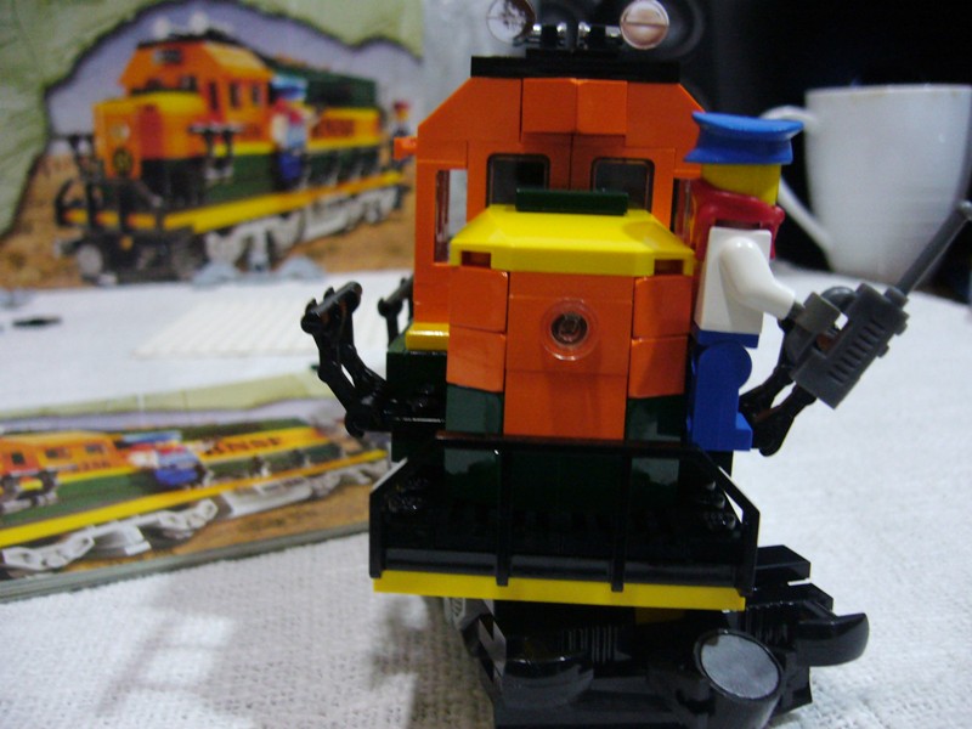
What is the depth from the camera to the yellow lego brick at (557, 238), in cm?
14.0
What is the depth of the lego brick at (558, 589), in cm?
13.1
